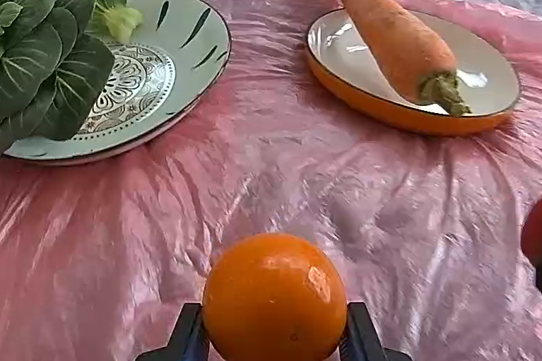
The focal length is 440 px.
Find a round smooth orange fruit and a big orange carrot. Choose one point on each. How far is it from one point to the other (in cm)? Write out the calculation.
Round smooth orange fruit: at (273, 305), depth ≈ 9.9 cm
Big orange carrot: at (415, 59), depth ≈ 25.7 cm
Offset across the image ≈ 14.8 cm
Depth offset = 25.7 - 9.9 = 15.8 cm
Total distance = sqrt(offset across the image^2 + depth offset^2) = sqrt(14.8^2 + 15.8^2) = 21.6 cm
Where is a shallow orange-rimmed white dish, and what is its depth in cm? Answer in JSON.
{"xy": [340, 59], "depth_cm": 29.7}
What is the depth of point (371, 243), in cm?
20.3
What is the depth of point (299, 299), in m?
0.100
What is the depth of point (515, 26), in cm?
34.7
